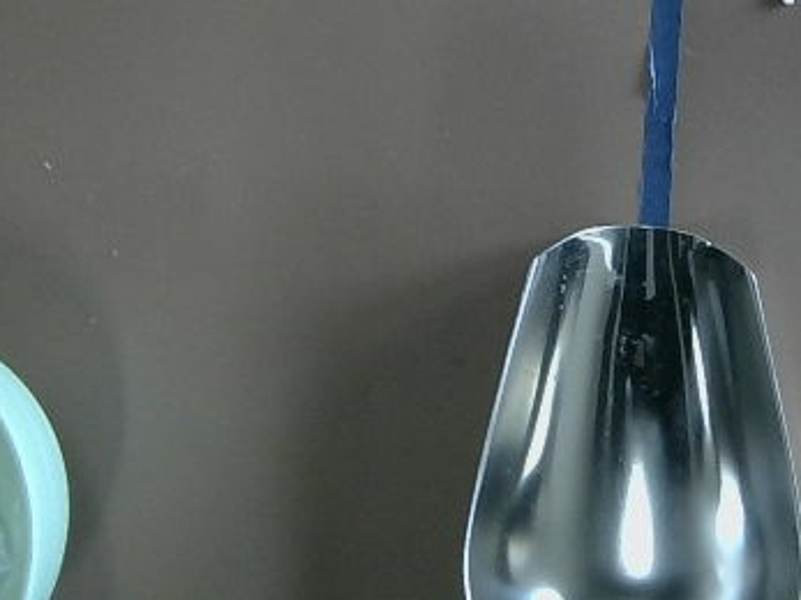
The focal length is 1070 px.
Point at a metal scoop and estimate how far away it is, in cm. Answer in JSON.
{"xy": [633, 527], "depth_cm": 31.8}
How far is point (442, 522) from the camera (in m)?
0.353
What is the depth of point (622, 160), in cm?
35.5
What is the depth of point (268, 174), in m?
0.368
